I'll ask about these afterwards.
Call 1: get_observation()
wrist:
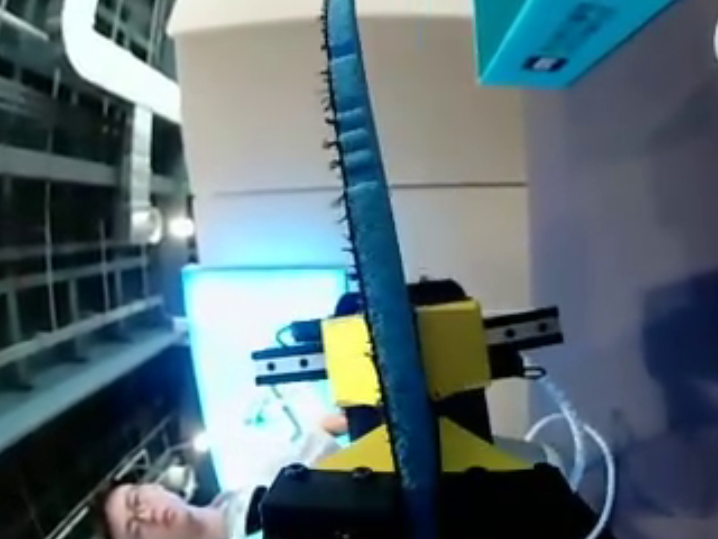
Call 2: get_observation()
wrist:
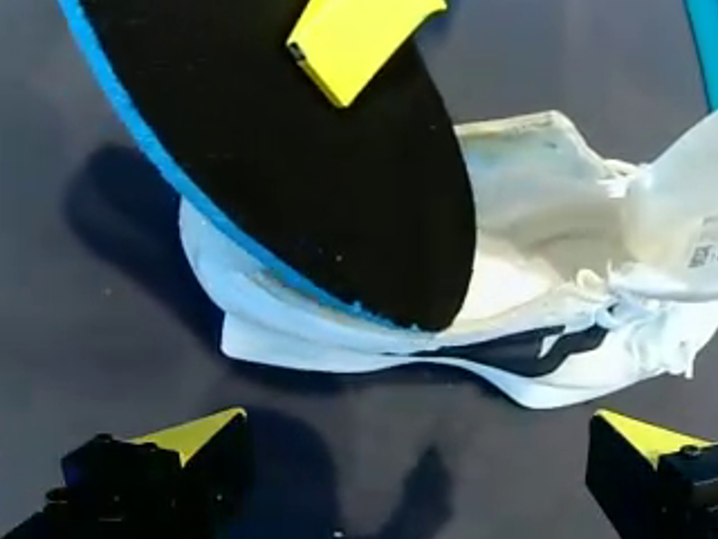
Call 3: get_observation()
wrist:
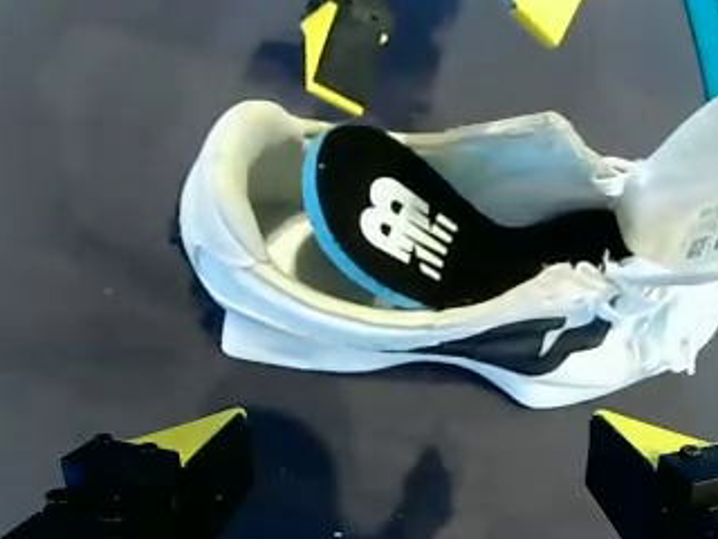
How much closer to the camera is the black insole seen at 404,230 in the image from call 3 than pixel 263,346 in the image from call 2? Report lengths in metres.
0.06
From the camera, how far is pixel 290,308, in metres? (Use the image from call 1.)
1.75
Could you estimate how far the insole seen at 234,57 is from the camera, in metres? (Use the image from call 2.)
0.08
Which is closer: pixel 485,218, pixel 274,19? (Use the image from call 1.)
pixel 274,19
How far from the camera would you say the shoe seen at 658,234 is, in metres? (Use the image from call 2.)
0.15
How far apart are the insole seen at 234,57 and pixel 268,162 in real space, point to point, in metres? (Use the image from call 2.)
0.02
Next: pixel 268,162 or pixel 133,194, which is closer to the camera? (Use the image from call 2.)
pixel 268,162
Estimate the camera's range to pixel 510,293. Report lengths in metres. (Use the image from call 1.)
1.95
